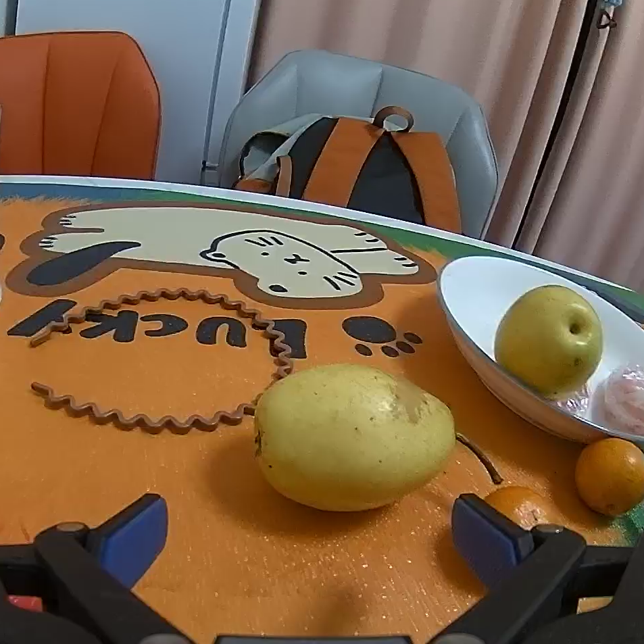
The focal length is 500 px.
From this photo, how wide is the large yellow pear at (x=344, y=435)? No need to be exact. 0.06 m
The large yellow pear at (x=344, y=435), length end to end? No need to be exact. 0.08 m
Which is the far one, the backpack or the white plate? the backpack
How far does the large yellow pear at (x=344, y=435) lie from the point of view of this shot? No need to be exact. 0.18 m
